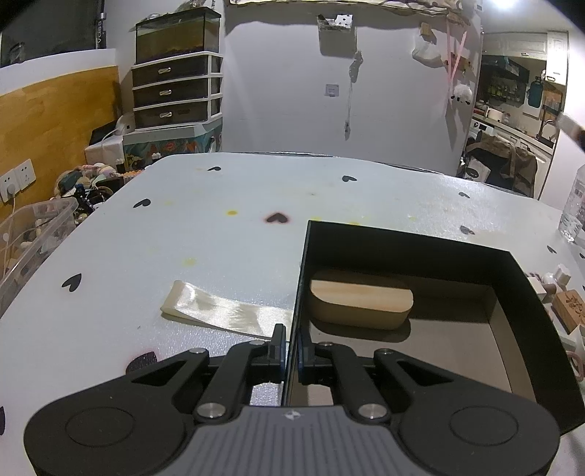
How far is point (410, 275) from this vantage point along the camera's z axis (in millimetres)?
229

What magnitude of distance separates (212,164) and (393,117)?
0.902 metres

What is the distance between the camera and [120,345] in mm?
188

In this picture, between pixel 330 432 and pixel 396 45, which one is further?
pixel 396 45

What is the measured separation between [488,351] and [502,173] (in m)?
1.253

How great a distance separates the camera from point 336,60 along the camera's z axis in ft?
2.867

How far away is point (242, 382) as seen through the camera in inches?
2.97

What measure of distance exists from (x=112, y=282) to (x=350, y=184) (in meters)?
0.391

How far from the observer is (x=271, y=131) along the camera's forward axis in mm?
1097

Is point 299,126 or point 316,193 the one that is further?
point 299,126

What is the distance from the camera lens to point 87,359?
0.562 ft

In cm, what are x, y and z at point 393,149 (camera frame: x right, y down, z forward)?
(46.1, -53.4, 109.3)

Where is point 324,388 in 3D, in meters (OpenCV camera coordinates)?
(0.022, 0.084, 0.176)

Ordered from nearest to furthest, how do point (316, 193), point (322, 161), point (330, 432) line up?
1. point (330, 432)
2. point (316, 193)
3. point (322, 161)

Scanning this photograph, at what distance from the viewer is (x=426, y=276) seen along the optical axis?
0.751 feet

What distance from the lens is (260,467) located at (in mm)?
40

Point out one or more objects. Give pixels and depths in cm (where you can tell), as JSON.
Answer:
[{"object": "water bottle", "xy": [574, 208]}, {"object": "cream ribbon strip", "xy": [219, 309], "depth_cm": 22.4}, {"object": "black box", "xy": [402, 245], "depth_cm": 21.2}, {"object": "carved wooden block", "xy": [570, 307]}, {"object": "oval wooden block", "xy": [360, 300], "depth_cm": 20.7}]

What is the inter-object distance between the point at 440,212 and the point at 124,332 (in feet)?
1.518
